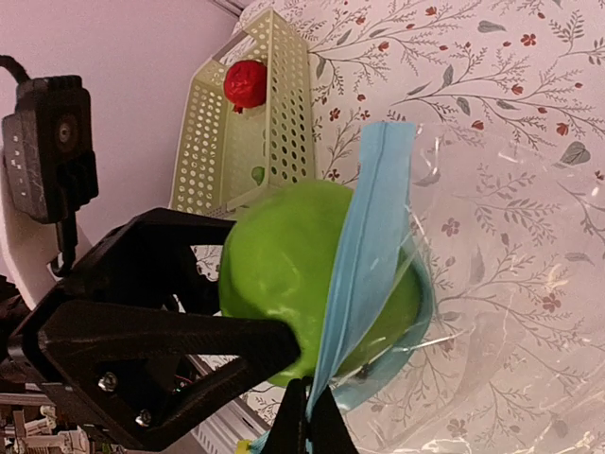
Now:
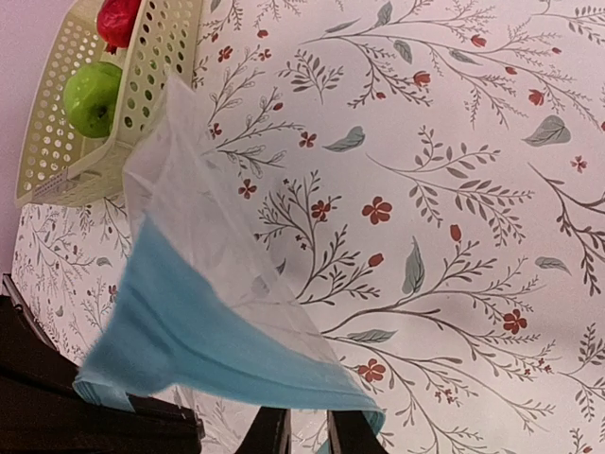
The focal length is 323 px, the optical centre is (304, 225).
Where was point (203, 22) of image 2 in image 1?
[313, 87]
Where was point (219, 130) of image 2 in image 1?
[337, 174]
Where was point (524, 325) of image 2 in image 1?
[558, 305]
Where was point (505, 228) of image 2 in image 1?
[540, 233]
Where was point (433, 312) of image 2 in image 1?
[491, 297]
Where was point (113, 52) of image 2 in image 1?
[240, 112]
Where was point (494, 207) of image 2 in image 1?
[532, 218]
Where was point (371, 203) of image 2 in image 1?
[446, 223]
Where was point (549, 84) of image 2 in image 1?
[573, 116]
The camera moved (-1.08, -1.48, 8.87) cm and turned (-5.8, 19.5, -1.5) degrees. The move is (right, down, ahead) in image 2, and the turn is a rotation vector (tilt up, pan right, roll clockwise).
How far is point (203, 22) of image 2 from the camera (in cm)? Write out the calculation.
Match in image 1: (313, 87)
Lens distortion: too large to triangulate
Estimated depth ≈ 27.8 cm
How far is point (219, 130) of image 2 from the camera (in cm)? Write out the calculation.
Match in image 1: (337, 174)
Lens distortion: small
With the camera's turn undone = (337, 174) rotated by (5.8, -19.5, 1.5) degrees = (227, 137)
Disparity in x = 227 - 219 = 8 px, too small to triangulate
Estimated depth ≈ 24.4 cm
